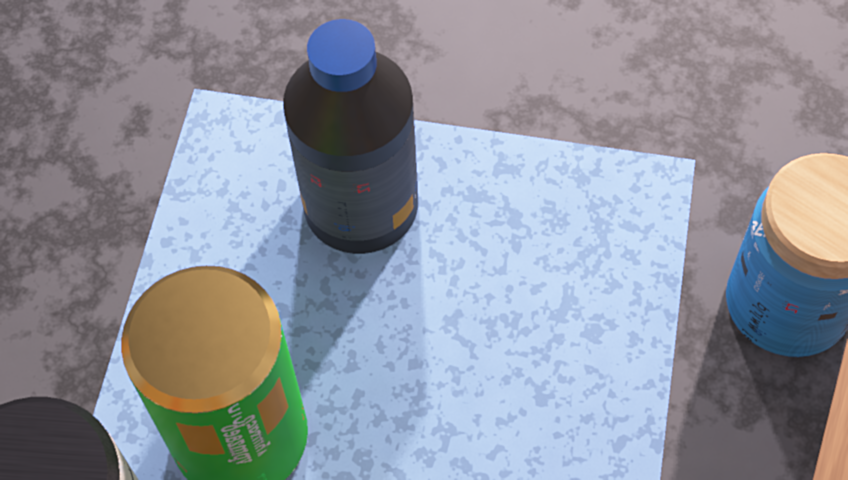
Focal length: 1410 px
Looking at this photo, would you say the surface at (x=140, y=288) is nearer to the camera than the can @ (x=216, y=375)? Yes or no?
=> No.
Find the real distance, not the image one, between the can @ (x=216, y=375) and the bottle @ (x=352, y=140). (in centimetres) Tell me briefly.
=> About 13.3 cm.
Depth estimate for the bottle @ (x=352, y=140), please. (in centimetres) Tell me briefly.
=> Maybe 63.8 cm.
How far off is the surface at (x=794, y=334) from whoever took this picture in centimetres? Tell me briefly.
=> 66.7 cm.
Please tell me the depth of the surface at (x=199, y=456) as seen from the camera. (in centimetres) Answer in a sentence.
=> The camera is 61.2 cm from the surface at (x=199, y=456).
Tell me the distance from the camera to the surface at (x=231, y=348). (in centimetres) Tell me briefly.
=> Looks like 57.1 cm.
Let me know whether the surface at (x=488, y=471) is farther from the camera than 150 cm. Yes or no?
=> No.
Depth to the surface at (x=189, y=271), please. (in centimetres) Answer in a sentence.
=> I'd estimate 58.8 cm.
